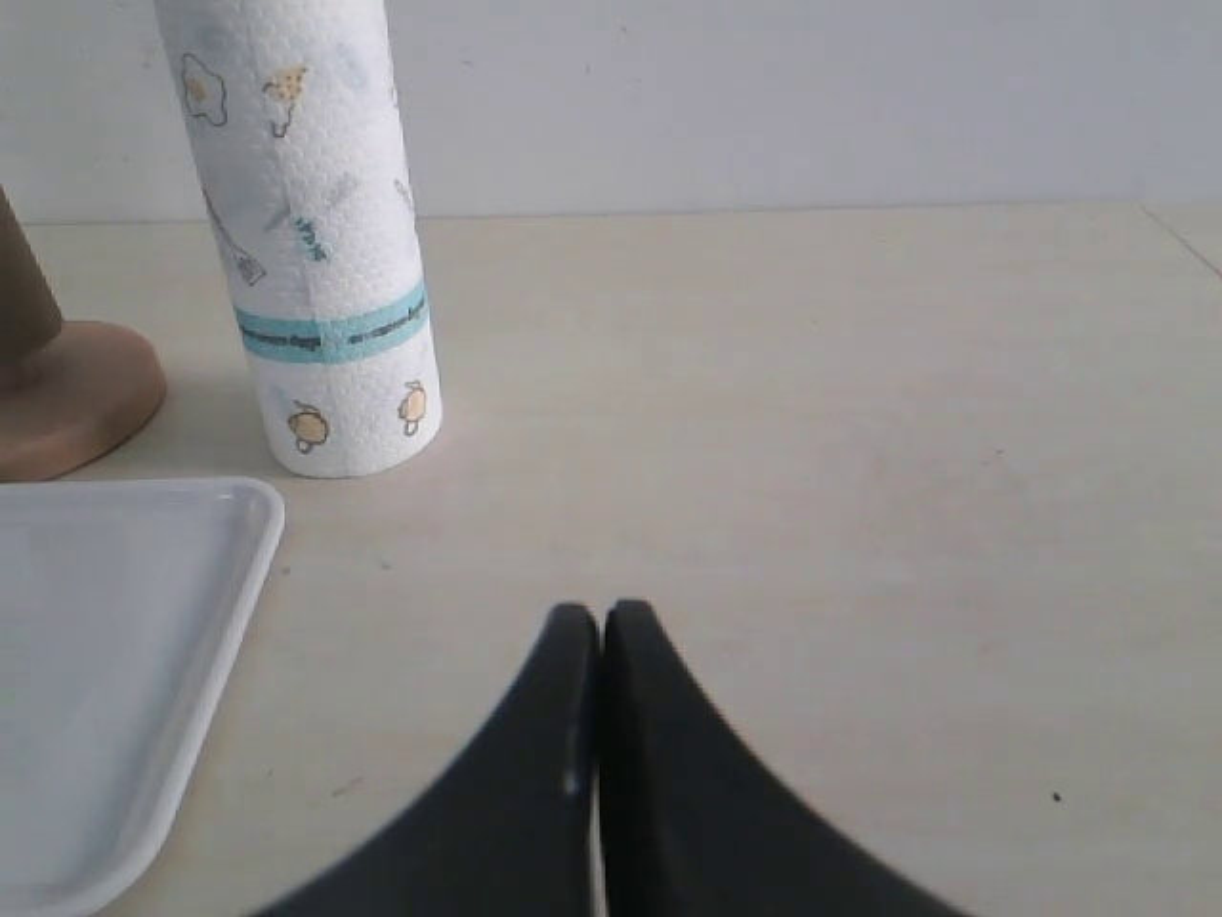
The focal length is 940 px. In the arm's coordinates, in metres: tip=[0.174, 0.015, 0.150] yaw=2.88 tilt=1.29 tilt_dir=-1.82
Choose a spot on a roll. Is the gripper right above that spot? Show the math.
Roll: at (281, 81)
Going straight down, the gripper lands: below the picture
Error right in the picture: about -0.112 m
Error up in the picture: about 0.262 m
Picture right, in the arm's axes = (cos(yaw), sin(yaw)) = (cos(2.88), sin(2.88)) = (-0.966, 0.259)
Picture up, in the arm's axes = (-sin(yaw), cos(yaw)) = (-0.259, -0.966)
Move = error right * picture right + error up * picture up = -0.112 * (-0.966, 0.259) + 0.262 * (-0.259, -0.966) = (0.040, -0.282) m
Goal = tip + move = (0.174, 0.015) + (0.040, -0.282) = (0.214, -0.267) m
Distance to move = sqrt(0.040^2 + (-0.282)^2) = 0.285 m
Lined up (within 0.02 m)? 0.285 >= 0.02, so no
